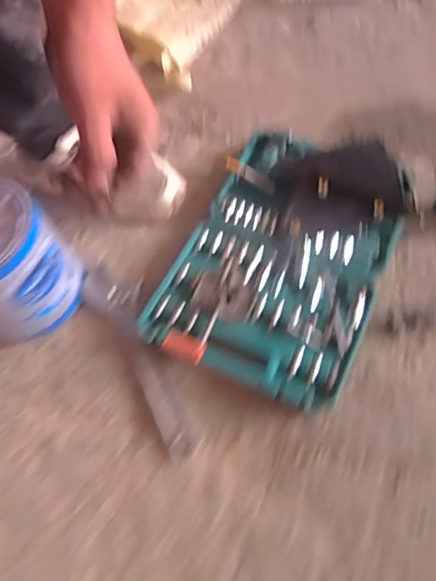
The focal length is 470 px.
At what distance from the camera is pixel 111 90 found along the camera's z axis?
333mm

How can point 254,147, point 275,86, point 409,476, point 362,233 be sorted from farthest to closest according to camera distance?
point 275,86
point 254,147
point 362,233
point 409,476

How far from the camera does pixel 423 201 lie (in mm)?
674

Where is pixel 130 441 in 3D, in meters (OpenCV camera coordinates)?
(-0.101, 0.178, 0.572)

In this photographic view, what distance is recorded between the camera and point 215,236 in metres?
0.675

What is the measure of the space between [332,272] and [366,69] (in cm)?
47.4

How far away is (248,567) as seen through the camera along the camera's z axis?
19.86 inches

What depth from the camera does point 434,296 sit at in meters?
0.618

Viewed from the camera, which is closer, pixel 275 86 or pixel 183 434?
pixel 183 434

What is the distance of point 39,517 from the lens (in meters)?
0.551

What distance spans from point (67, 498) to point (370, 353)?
39.5 centimetres

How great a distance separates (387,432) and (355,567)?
143mm

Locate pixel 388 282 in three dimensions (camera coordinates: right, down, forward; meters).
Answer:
(0.238, -0.011, 0.636)

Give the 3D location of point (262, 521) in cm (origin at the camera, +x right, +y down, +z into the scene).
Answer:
(5.0, 25.3, 52.2)

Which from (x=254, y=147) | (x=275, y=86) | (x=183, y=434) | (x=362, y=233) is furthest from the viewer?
(x=275, y=86)

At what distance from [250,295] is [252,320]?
0.036 meters

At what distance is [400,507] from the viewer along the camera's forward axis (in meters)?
0.505

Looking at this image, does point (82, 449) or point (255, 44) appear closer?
point (82, 449)

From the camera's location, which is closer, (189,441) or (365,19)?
(189,441)

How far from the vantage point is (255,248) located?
653 millimetres

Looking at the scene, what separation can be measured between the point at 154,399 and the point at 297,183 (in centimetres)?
35.6

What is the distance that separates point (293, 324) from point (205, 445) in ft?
0.598

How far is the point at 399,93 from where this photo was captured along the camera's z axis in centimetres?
81.4
